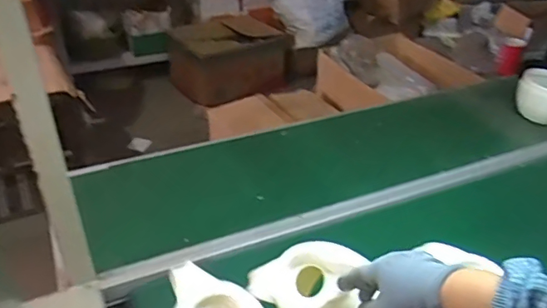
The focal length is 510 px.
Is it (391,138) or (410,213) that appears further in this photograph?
(391,138)

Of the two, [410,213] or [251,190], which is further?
[251,190]

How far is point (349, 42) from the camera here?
83.61 inches

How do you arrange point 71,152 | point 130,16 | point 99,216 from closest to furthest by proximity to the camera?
point 99,216, point 71,152, point 130,16

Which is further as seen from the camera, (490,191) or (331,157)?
(331,157)

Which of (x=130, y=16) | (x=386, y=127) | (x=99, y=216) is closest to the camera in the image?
(x=99, y=216)

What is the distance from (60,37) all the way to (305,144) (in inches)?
73.66

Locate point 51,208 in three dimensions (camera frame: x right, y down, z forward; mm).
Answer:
(-325, 80, 763)

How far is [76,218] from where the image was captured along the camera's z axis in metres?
0.789

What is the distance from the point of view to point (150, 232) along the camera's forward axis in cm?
122.1

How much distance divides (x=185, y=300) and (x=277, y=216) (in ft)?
2.211

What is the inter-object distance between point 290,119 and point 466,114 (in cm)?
60.1

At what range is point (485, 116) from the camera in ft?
4.577

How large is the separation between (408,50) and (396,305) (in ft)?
5.794

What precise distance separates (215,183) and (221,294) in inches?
24.20

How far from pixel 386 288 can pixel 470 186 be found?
2.214ft

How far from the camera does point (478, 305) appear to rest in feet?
1.548

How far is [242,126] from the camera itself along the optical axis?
1744 mm

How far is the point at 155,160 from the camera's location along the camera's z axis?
113.2 centimetres

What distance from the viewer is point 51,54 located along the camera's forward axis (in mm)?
1820

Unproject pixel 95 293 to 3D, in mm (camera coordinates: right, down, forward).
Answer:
(-287, 224, 837)

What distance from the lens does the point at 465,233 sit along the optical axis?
116.2cm

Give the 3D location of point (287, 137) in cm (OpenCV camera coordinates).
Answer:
(3.4, -4.0, 127.3)
